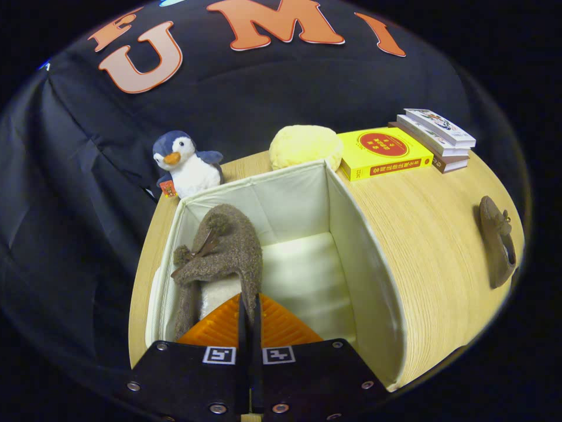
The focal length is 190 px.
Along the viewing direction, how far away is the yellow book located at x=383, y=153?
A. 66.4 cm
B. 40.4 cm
B
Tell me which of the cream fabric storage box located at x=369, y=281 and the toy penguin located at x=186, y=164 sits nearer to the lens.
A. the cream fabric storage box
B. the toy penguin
A
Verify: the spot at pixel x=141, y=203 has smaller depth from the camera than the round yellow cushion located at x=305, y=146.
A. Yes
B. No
B
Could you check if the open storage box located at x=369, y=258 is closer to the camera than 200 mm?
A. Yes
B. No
A
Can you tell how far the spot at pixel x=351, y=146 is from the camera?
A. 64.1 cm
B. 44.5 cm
B
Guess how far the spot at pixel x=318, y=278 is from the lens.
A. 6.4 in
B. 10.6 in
B
